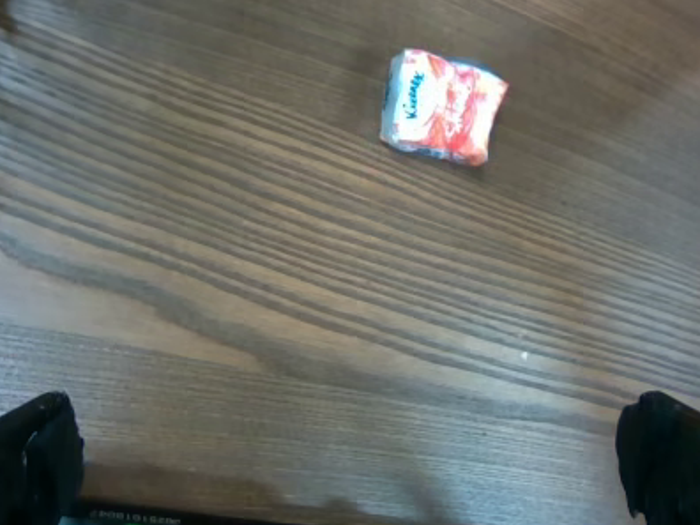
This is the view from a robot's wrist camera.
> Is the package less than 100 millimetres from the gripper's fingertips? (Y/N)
N
